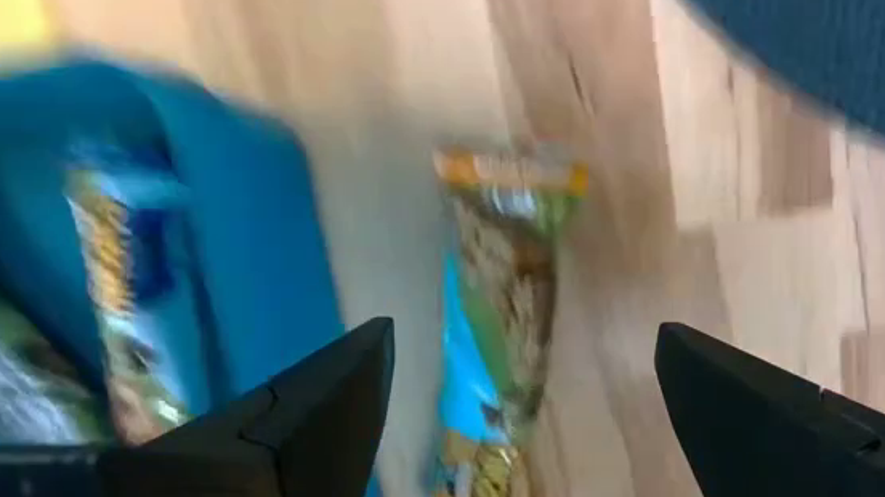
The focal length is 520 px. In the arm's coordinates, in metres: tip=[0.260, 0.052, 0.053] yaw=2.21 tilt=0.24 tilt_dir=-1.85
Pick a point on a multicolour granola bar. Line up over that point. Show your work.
Multicolour granola bar: at (497, 342)
Where the gripper would land: (546, 299)
Gap right in the picture ~ -0.014 m
Gap up in the picture ~ -0.012 m
Picture right, in the arm's axes = (cos(yaw), sin(yaw)) = (cos(2.21), sin(2.21)) = (-0.597, 0.803)
Picture up, in the arm's axes = (-sin(yaw), cos(yaw)) = (-0.803, -0.597)
Move = gap right * picture right + gap up * picture up = -0.014 * (-0.597, 0.803) + (-0.012) * (-0.803, -0.597) = (0.018, -0.004) m
New position = tip + move = (0.260, 0.052) + (0.018, -0.004) = (0.278, 0.048) m
Distance to move = sqrt(0.018**2 + (-0.004)**2) = 0.018 m
Lined up to begin with (within 0.02 m)? 0.018 < 0.02, so yes
